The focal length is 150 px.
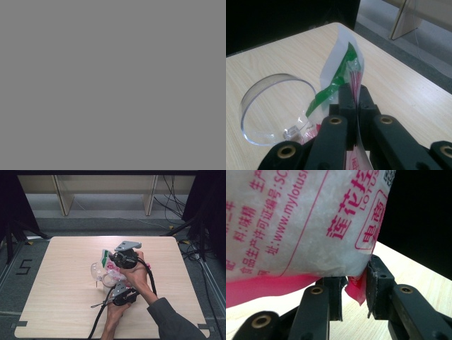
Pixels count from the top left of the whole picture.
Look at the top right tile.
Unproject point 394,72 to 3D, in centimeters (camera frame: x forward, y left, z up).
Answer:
(42.7, -15.3, 3.4)

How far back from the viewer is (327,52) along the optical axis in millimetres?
458

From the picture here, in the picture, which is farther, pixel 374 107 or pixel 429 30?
pixel 429 30

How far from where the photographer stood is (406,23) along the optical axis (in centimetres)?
168.1

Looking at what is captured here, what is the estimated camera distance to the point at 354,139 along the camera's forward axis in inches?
3.16

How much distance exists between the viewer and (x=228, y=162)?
0.245 meters

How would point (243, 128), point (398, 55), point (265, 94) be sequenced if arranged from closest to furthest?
point (243, 128), point (265, 94), point (398, 55)

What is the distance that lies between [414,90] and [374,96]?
4.34 inches

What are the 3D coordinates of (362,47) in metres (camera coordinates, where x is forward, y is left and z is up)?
(0.493, -0.076, 0.121)

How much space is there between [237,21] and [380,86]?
59.9 cm

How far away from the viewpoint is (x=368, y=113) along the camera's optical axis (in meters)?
0.080

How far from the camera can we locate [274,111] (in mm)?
314

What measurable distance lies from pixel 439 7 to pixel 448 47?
2.061ft

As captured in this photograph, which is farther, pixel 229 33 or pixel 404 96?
pixel 229 33

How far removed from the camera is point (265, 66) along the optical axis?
39.8cm

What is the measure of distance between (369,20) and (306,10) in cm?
137.4

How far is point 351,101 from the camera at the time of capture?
0.088 metres
